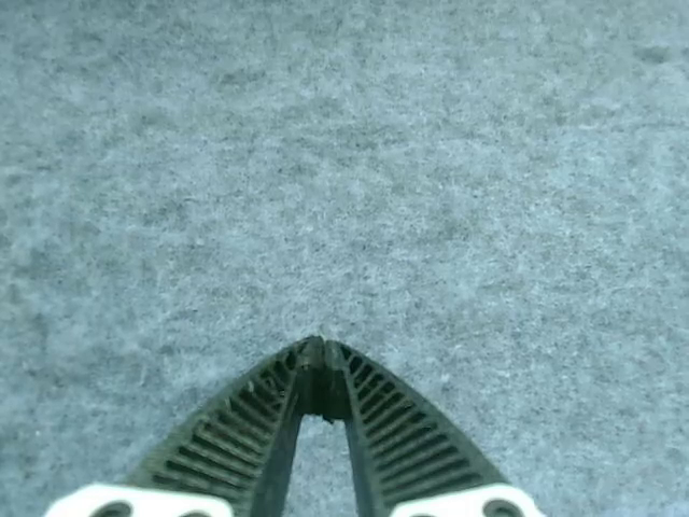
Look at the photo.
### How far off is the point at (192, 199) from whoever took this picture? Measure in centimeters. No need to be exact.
In camera coordinates, the point at (192, 199) has a depth of 17 centimeters.

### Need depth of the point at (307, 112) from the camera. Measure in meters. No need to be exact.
From the lens, the point at (307, 112) is about 0.19 meters away.

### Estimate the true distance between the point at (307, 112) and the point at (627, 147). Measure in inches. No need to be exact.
A string stretched from the point at (307, 112) to the point at (627, 147) would measure 5 inches.

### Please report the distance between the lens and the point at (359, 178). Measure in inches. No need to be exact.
The range from the camera to the point at (359, 178) is 7 inches.

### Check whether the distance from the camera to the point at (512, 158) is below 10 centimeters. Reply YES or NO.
NO.

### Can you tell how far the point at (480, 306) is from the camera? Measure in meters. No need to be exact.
The point at (480, 306) sits 0.17 meters from the camera.

